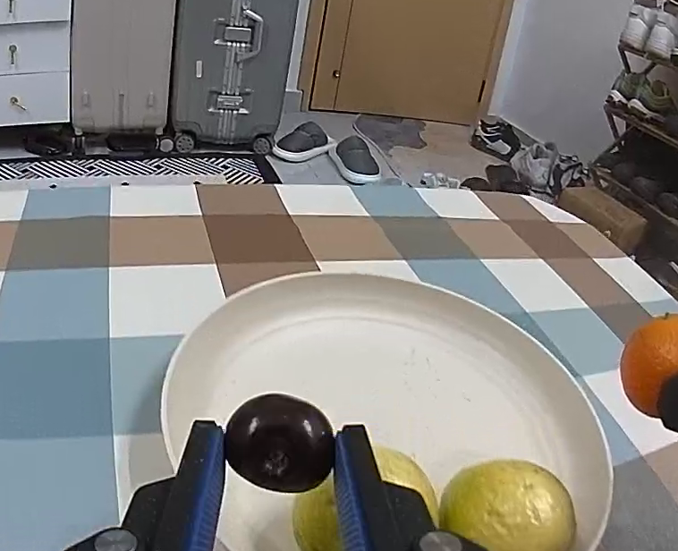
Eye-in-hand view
From the viewpoint, the spot at pixel (371, 133) is farther than the spot at pixel (79, 95) by approximately 2 feet.
Relative to the camera, the spot at pixel (513, 58) sits at a depth of 8 feet.
Straight-line distance, the spot at pixel (603, 44) to the spot at pixel (5, 97): 7 feet.
The camera sees the spot at pixel (603, 44) at a depth of 6 feet.
The z-distance from the camera to the spot at pixel (5, 97) is 4 feet.
Of the spot at pixel (638, 306) and the spot at pixel (38, 502), the more distant from the viewpoint is the spot at pixel (638, 306).
